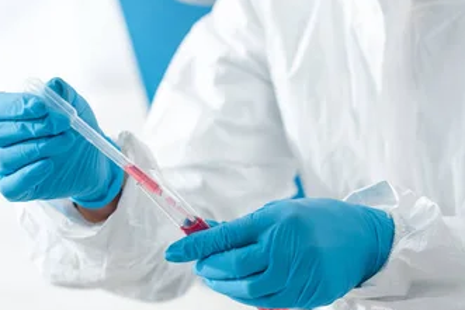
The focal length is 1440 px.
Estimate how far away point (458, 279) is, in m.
1.178
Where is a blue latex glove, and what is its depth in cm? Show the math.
Pixel: (292, 254)
Opposite edges: (169, 260), (391, 240)
Apparent span = sqrt((391 - 169)**2 + (260 - 240)**2) = 223 px
Real span ~ 17.4 cm
Depth = focal length * real span / apparent span = 1440 * 17.4 / 223 = 112.4 cm
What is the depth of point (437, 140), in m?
1.324
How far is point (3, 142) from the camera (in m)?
1.227
